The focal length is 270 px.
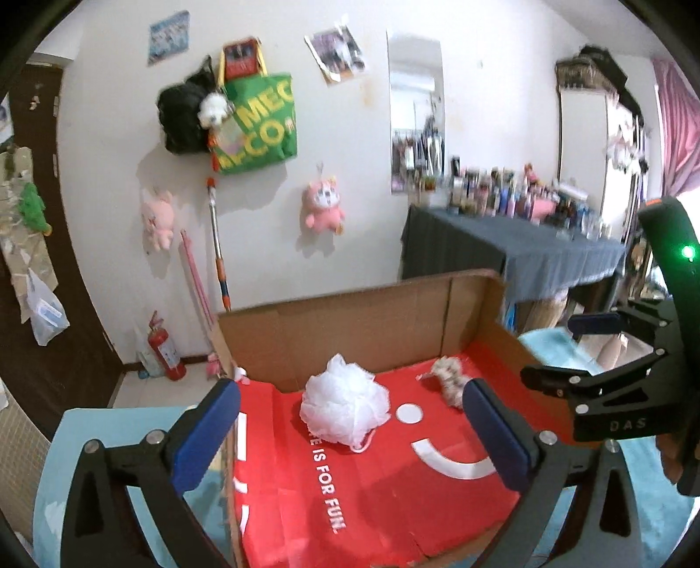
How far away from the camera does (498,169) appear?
1.196m

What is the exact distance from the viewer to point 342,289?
4.575 ft

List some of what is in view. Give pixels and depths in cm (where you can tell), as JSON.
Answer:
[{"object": "white mesh bath pouf", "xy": [345, 408]}, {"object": "dark-clothed table", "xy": [517, 249], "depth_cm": 73.4}, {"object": "red fire extinguisher", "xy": [166, 352], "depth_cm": 118.6}, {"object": "green tote bag", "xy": [258, 122], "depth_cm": 78.9}, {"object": "red sheet", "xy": [386, 490], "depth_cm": 20.9}]

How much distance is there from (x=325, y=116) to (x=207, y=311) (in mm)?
1070

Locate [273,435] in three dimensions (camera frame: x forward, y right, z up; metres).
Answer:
(0.253, -0.085, -0.165)

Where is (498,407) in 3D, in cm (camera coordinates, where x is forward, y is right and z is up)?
(7.7, 5.3, -4.2)

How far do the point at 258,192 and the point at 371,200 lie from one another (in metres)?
0.518

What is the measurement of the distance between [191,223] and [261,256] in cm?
37.6

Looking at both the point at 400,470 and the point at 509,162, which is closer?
the point at 400,470

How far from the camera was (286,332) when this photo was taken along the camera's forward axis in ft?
0.964

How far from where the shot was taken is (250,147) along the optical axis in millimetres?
834

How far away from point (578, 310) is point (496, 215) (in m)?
1.046

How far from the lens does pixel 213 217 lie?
100.6 cm

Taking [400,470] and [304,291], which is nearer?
[400,470]

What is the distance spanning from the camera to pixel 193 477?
58 millimetres

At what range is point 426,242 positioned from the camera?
115.7 cm

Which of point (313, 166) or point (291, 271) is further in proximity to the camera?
point (291, 271)

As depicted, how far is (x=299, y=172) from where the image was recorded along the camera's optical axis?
42.99 inches
